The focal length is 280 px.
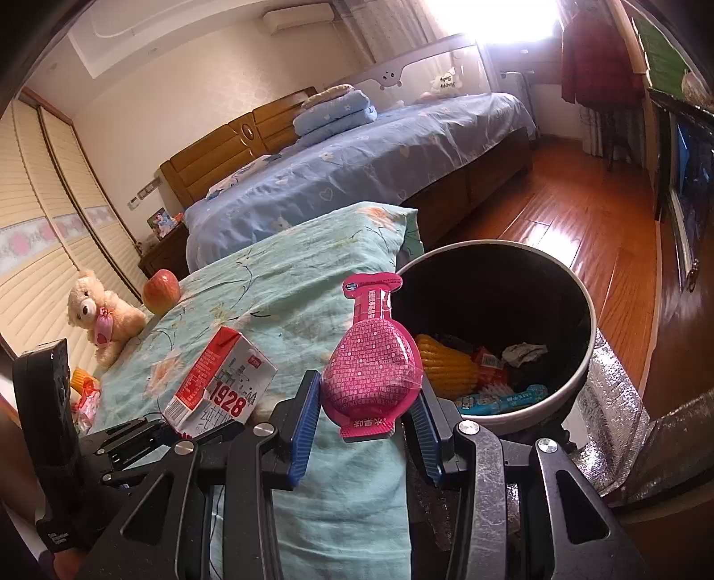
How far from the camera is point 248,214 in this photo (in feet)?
1.994

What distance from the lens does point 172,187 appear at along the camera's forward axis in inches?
73.47

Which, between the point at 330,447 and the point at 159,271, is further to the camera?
the point at 159,271

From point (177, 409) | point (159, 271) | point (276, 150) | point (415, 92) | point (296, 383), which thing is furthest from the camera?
point (276, 150)

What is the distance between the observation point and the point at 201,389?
15.2 cm

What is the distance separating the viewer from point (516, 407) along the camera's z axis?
8.10 inches

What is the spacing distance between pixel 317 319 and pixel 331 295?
3.3cm

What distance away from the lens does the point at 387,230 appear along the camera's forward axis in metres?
0.390

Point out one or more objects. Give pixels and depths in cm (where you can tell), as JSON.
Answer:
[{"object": "teddy bear", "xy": [105, 315]}, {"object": "bin", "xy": [585, 357], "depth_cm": 14.2}, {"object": "blue wrapper", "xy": [506, 401], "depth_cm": 21.6}, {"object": "blue bed", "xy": [357, 174], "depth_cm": 70.0}, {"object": "apple", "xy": [162, 286], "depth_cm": 43.1}]

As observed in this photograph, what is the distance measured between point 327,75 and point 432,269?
3.292 m

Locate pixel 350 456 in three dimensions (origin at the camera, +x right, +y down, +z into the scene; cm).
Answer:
(-0.8, 9.0, 14.8)

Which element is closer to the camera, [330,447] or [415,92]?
[330,447]

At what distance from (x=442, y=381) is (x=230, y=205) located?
66.9 cm

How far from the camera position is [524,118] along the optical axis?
42.35 inches

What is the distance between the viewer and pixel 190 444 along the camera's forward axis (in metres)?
0.065

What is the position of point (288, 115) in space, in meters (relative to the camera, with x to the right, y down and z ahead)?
(-0.752, -1.941, 2.233)

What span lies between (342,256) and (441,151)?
77.2 cm

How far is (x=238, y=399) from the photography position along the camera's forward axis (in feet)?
0.568
